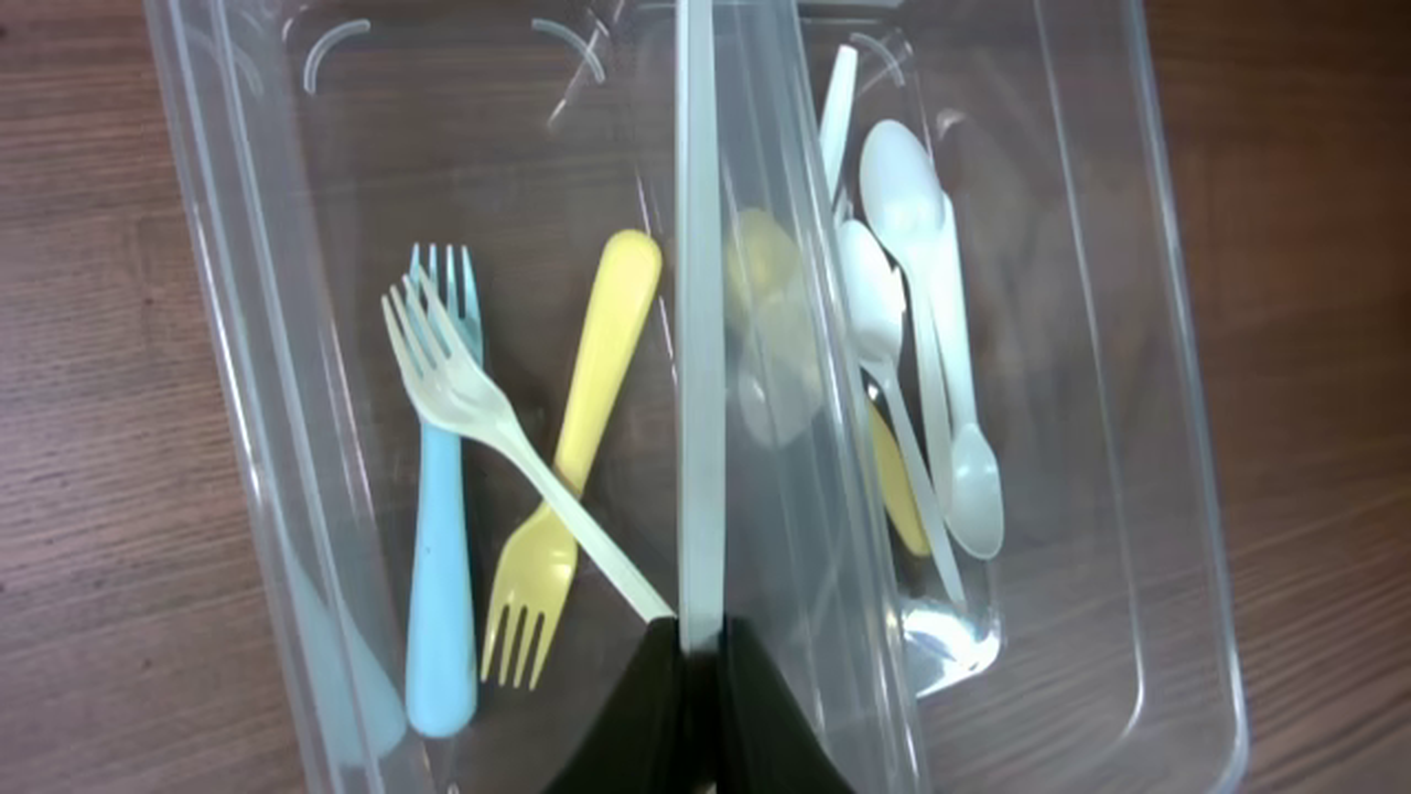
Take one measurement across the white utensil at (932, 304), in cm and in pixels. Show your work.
Physical size ≈ 19.3 cm
Edges: (886, 121), (996, 555)
Size in the image = √((996 - 886)² + (555 - 121)²) = 448 px
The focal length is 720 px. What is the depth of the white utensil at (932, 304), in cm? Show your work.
Depth = focal length × physical size / size in the image = 720 × 19.3 / 448 = 31.0 cm
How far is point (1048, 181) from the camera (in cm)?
34.5
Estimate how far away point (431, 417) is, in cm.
23.4
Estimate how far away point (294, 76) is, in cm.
23.0
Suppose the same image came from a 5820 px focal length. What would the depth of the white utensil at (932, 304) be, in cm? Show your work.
Depth = focal length × physical size / size in the image = 5820 × 19.3 / 448 = 250.7 cm
